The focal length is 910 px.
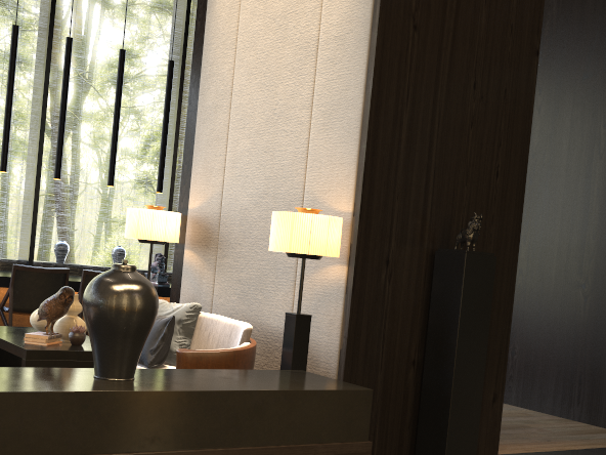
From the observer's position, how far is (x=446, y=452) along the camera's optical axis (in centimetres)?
485

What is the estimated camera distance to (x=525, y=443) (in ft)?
19.7

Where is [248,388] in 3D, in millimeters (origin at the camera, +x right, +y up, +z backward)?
(-230, -678, -3777)

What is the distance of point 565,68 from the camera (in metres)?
7.66

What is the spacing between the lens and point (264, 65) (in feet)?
19.1

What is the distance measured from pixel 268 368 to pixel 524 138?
82.0 inches

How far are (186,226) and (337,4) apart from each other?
205 cm

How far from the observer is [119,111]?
27.7ft

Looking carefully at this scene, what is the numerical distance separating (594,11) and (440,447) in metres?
4.25

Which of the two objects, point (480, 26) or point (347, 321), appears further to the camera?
point (480, 26)

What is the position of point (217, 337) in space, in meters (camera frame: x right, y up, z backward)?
(-0.51, -0.66, -5.40)

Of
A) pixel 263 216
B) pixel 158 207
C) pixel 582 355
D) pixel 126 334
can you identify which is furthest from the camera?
pixel 582 355

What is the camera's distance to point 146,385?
11.8 ft

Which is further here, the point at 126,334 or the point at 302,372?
the point at 302,372

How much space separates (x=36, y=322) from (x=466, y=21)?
9.66ft

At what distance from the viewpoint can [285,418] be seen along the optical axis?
12.6 ft

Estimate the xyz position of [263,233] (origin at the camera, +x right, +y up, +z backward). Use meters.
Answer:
(-0.24, -0.04, -5.64)

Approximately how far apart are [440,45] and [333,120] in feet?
2.38

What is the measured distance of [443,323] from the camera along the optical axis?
497 centimetres

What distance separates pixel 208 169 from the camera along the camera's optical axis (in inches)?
248

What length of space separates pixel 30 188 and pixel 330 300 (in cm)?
529

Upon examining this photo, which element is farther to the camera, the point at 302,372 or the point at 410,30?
the point at 410,30

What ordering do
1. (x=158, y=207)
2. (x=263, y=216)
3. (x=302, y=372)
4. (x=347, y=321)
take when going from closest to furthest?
(x=302, y=372), (x=347, y=321), (x=263, y=216), (x=158, y=207)
